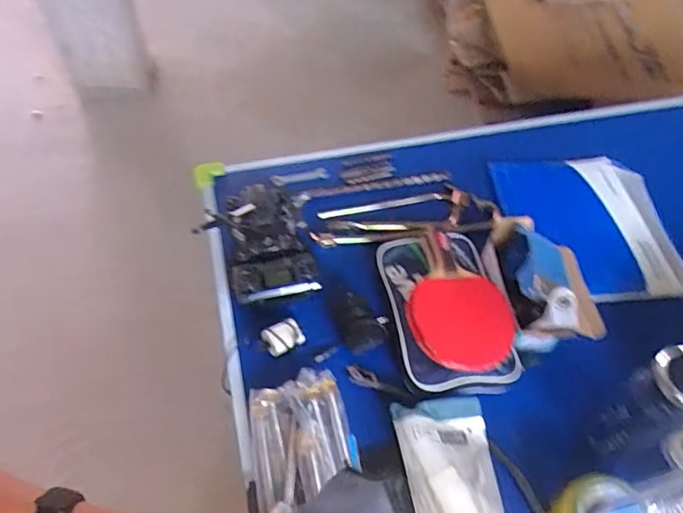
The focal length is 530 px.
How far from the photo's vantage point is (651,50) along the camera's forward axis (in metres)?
1.835

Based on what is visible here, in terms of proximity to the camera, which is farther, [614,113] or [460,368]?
[614,113]

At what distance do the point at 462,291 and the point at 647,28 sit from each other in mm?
1650

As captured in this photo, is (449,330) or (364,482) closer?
(364,482)

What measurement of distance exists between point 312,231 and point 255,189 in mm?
150

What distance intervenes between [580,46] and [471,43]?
38.6 centimetres

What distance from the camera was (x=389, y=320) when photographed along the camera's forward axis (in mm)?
819

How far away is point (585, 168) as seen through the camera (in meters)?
1.017

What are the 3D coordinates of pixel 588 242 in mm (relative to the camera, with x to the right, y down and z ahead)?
(455, -25, 980)

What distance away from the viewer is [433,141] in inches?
42.88

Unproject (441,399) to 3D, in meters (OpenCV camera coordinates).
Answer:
(0.138, 0.199, 0.732)

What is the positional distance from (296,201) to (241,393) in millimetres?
337

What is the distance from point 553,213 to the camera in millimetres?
1000

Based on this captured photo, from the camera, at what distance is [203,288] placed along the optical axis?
189.1 centimetres

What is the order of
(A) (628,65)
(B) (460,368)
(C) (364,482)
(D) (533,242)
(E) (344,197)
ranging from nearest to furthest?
(C) (364,482)
(B) (460,368)
(D) (533,242)
(E) (344,197)
(A) (628,65)

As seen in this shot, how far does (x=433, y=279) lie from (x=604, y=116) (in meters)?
0.610

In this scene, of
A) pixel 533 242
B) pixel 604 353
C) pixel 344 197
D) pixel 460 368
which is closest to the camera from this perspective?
pixel 460 368

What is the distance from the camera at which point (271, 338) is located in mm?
782

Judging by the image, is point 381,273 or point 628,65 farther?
point 628,65

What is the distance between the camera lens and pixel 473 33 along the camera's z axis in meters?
2.030

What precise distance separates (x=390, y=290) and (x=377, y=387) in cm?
15.1

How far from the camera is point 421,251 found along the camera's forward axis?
877 mm

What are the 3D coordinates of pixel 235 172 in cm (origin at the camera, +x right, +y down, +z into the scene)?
(-20.6, -16.2, 101.8)
